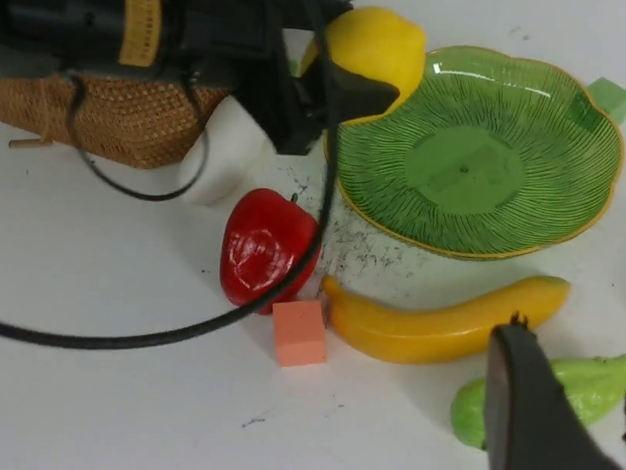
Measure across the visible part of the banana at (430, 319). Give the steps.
Real size ≈ 15.8 cm
Edges: (329, 319), (545, 320)
Size in pixels = √((545 - 329)² + (320 - 319)²) = 216 px
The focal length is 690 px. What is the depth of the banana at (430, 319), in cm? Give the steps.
Depth = focal length · real size / size in pixels = 690 · 15.8 / 216 = 50.5 cm
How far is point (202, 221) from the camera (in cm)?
61.3
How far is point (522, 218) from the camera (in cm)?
58.4
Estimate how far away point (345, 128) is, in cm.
63.7
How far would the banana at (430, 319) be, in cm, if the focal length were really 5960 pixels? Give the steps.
Depth = focal length · real size / size in pixels = 5960 · 15.8 / 216 = 436.0 cm
